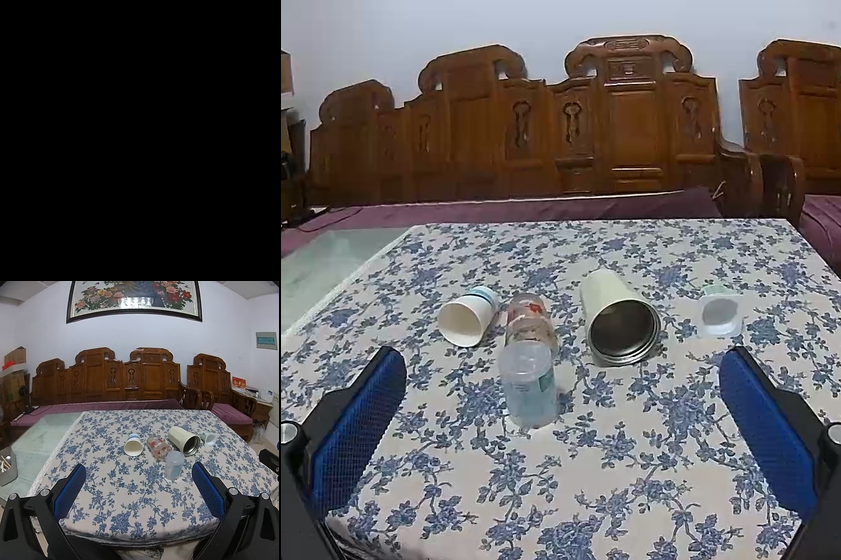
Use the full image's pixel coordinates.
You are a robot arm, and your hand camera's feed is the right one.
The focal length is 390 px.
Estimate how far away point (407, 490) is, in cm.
30.2
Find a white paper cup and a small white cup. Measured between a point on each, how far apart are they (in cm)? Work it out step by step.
White paper cup: at (467, 315), depth ≈ 50.9 cm
Small white cup: at (720, 314), depth ≈ 48.0 cm
Offset in the image plane ≈ 33.6 cm
Depth offset = 50.9 - 48.0 = 2.9 cm
Distance = √(offset in the image plane² + depth offset²) = √(33.6² + 2.9²) = 33.7 cm
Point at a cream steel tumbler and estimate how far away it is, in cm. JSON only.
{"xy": [619, 317], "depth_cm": 50.0}
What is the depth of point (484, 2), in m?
1.48
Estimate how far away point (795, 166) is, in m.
0.88
